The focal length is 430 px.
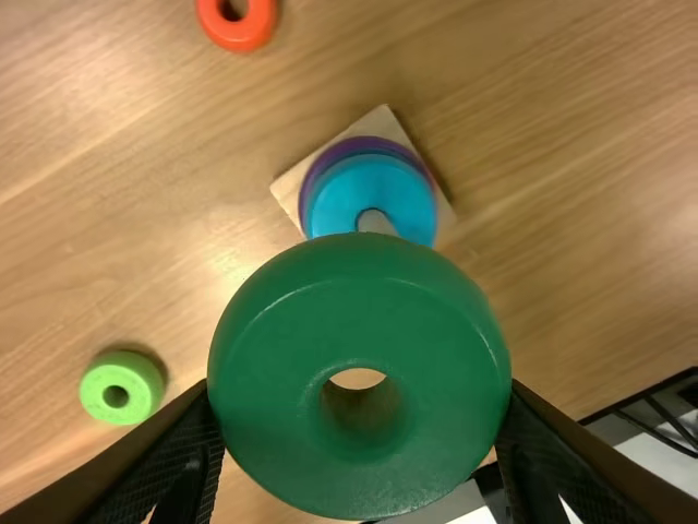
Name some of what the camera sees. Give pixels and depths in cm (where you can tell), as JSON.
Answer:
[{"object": "light green ring", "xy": [123, 389]}, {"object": "light blue ring", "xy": [351, 194]}, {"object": "purple ring", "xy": [319, 174]}, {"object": "peg", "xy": [374, 223], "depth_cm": 17.8}, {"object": "orange ring", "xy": [238, 24]}, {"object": "dark green ring", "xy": [360, 289]}]

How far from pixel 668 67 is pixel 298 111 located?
230 millimetres

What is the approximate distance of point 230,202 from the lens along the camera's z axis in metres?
0.271

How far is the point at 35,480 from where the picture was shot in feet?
1.052

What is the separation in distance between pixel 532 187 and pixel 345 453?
0.245 m

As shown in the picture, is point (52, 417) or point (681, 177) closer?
point (681, 177)

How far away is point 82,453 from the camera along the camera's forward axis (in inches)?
12.45

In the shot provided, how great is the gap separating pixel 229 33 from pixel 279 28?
32 mm

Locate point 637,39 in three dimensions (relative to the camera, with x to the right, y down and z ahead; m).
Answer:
(0.173, -0.133, 0.256)

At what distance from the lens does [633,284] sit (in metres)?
0.301

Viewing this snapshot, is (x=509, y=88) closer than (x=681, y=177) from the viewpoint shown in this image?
Yes

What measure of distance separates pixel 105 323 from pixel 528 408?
0.967 feet

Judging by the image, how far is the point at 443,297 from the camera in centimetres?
7.2

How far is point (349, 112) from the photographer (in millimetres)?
259

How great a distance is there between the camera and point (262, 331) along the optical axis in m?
0.074

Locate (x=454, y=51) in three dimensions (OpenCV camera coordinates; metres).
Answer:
(0.061, -0.124, 0.253)

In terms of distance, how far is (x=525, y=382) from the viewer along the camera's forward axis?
319mm

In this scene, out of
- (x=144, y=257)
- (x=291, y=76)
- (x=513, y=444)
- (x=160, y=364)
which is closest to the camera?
(x=513, y=444)
